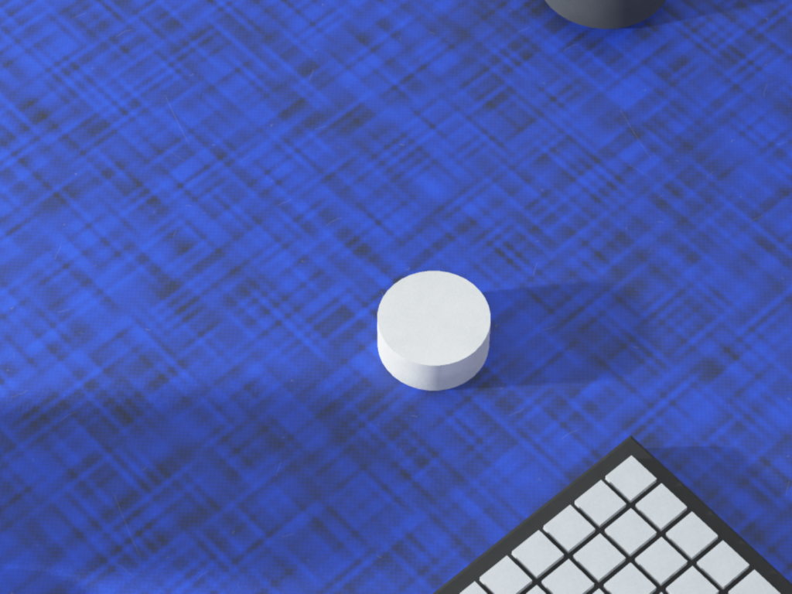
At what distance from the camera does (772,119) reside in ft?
3.826

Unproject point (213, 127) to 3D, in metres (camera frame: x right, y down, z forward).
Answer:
(-0.092, -0.085, 1.164)

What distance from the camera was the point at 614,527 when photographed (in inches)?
40.10

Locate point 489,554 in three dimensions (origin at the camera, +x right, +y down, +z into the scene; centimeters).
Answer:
(4.1, 11.3, 101.5)

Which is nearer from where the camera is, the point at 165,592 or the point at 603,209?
the point at 165,592

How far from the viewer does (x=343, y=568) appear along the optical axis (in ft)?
3.368

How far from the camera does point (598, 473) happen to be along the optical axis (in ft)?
3.402

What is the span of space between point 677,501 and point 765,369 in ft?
0.310

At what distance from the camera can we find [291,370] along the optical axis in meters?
1.084

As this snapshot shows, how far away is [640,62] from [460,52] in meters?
0.092

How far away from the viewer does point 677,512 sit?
1.023 meters

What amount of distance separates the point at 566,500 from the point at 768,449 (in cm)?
10.1

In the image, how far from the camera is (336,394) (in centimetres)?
107.7

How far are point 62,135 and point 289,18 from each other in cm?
13.6

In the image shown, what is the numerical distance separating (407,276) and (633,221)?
122 mm

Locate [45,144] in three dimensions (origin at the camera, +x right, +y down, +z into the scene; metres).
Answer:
(-0.175, -0.076, 1.159)

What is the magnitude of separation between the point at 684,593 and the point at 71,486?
279 mm

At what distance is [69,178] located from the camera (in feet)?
3.763

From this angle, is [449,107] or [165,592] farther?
[449,107]

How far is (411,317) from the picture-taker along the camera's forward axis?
1.074 m
